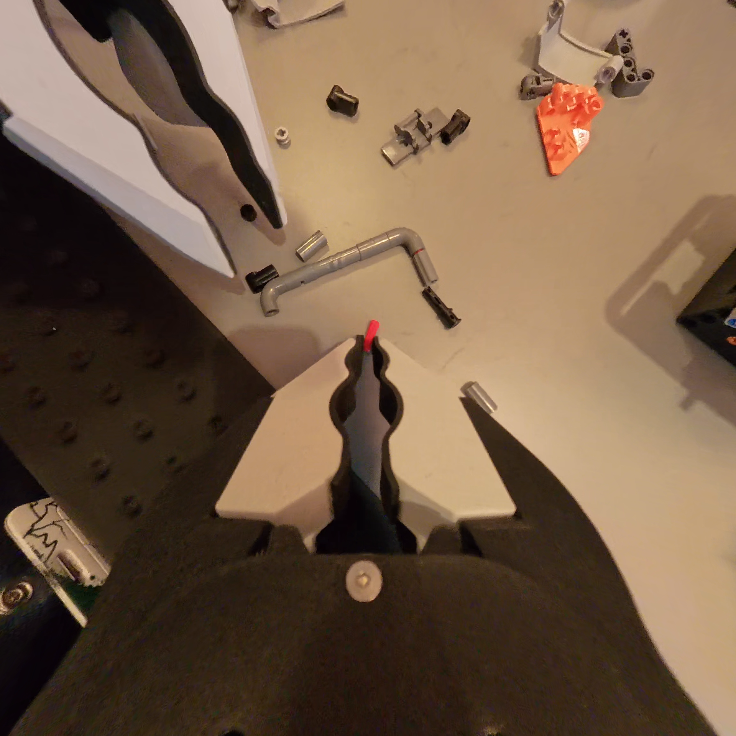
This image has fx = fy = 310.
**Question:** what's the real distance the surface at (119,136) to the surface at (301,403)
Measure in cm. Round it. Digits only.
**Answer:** 9

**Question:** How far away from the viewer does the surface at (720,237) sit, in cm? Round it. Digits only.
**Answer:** 16

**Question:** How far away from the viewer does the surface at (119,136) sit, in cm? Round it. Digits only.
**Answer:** 9

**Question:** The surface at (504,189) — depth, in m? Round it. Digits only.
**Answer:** 0.16

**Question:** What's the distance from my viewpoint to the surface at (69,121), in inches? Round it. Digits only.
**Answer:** 3

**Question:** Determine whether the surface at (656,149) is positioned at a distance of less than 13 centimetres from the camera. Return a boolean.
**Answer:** false

